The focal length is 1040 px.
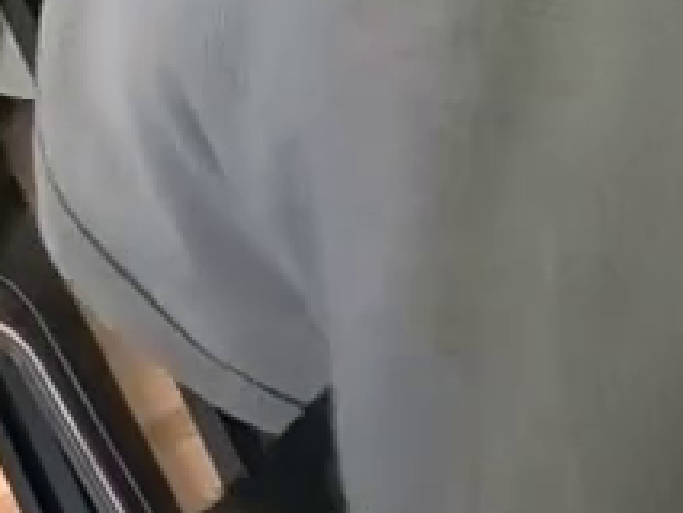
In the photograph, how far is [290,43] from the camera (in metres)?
0.074

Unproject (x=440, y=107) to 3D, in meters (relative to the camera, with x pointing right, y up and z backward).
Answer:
(0.006, 0.009, -0.064)

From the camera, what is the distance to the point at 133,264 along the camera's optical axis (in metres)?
0.114

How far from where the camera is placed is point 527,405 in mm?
60

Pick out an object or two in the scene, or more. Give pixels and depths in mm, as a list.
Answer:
- pale cloth [588,120]: 62 mm

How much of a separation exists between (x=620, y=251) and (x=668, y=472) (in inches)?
0.50

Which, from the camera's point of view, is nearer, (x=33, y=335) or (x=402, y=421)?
(x=402, y=421)

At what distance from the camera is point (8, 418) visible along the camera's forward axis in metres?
0.219

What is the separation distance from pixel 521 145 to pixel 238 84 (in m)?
0.027

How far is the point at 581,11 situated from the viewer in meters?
0.063

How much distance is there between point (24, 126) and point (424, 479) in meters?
0.169

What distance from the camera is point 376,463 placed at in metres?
0.065

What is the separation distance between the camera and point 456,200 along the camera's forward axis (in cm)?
6.3

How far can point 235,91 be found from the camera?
8.1 cm

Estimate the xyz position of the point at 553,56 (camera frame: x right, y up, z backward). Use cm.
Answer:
(1.3, 1.2, -6.3)
